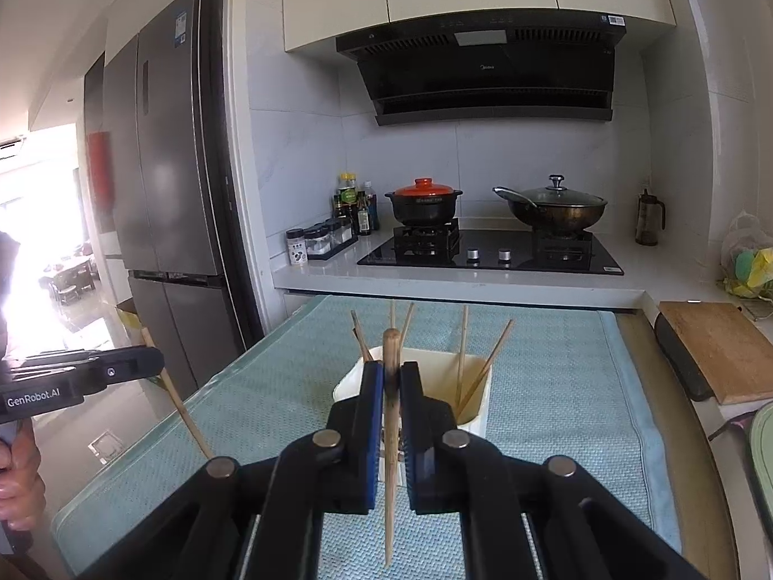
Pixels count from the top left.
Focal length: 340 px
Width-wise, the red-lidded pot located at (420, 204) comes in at 0.20 m.
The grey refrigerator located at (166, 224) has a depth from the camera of 1.07 m.
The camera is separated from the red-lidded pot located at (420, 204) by 1.02 m.
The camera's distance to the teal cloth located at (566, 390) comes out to 0.48 m.
